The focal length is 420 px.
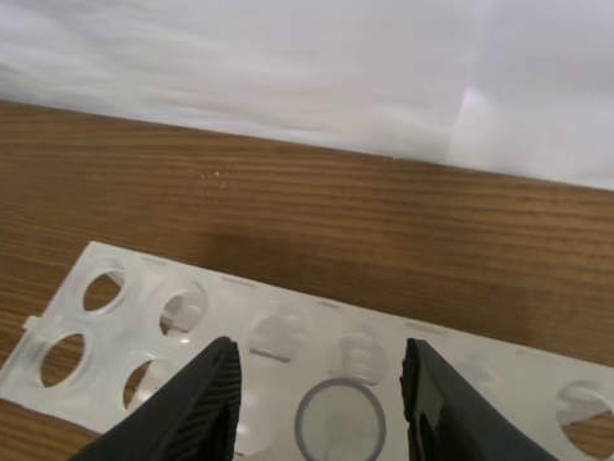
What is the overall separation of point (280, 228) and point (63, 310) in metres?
0.14

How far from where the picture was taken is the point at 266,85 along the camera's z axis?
262 mm

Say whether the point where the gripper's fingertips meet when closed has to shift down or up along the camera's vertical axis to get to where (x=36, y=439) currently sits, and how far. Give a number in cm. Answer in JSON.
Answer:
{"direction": "down", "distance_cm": 7.1}

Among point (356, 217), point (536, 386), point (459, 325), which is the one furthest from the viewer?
point (356, 217)

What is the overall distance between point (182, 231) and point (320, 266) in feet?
0.30

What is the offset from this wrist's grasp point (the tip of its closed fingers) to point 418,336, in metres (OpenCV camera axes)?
(0.030, 0.000, 0.024)

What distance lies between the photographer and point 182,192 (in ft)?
0.93

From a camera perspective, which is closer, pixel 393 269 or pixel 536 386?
pixel 536 386

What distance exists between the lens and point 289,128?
287mm

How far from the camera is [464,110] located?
0.772 feet

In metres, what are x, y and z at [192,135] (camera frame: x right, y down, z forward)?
(-0.084, -0.070, 0.312)

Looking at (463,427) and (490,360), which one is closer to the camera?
(463,427)

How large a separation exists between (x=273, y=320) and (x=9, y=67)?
1.062 feet

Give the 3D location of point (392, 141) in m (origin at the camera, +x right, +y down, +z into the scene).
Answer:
(0.055, -0.057, 0.269)

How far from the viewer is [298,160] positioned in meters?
0.29

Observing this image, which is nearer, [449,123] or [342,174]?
[449,123]

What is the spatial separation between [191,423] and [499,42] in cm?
21.2

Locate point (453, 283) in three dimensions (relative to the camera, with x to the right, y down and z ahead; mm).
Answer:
(80, 29, 227)

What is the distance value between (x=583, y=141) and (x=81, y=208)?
0.31 metres

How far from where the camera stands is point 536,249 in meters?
0.23

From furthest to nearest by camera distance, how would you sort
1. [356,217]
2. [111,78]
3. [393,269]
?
[111,78] > [356,217] > [393,269]

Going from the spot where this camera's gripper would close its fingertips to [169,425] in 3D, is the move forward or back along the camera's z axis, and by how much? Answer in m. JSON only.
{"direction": "back", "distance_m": 0.041}

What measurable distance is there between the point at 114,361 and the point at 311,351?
61 millimetres

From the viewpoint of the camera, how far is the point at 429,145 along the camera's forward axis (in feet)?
0.86

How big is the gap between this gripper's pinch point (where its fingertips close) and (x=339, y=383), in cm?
2.2

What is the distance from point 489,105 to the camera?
22.8 cm

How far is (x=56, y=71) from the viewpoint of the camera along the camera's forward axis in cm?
30.9
